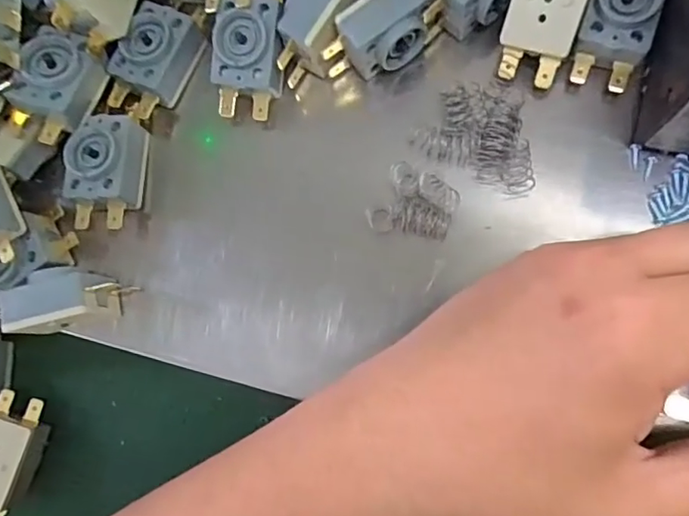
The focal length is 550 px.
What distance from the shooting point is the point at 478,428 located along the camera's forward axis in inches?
5.74

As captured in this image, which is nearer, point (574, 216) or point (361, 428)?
point (361, 428)

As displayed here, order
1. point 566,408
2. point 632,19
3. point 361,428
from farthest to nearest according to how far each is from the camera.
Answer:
point 632,19 > point 361,428 > point 566,408

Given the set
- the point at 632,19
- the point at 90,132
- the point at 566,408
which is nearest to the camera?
the point at 566,408

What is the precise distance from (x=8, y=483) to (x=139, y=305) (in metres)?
0.10

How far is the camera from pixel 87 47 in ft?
0.75

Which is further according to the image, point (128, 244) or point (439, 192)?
point (128, 244)

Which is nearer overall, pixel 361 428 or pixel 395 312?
pixel 361 428

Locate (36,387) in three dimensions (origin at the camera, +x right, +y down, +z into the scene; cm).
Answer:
(-14.1, 6.0, 25.1)

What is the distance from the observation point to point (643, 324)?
128 mm

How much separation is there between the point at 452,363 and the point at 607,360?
0.04 meters

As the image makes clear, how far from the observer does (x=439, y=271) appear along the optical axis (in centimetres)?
21.5

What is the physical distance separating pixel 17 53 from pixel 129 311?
0.11m

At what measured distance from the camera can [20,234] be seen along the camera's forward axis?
22.0cm

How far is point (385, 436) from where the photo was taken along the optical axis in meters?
0.16

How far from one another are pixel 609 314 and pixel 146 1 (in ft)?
0.74

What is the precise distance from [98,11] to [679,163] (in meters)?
0.23

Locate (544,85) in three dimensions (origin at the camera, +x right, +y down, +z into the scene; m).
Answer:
(0.079, -0.068, 0.218)

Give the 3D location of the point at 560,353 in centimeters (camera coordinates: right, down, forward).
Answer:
(5.5, 2.4, 13.7)

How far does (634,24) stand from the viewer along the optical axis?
0.671 feet

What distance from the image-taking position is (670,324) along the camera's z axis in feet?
0.42

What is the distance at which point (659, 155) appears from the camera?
0.21 metres
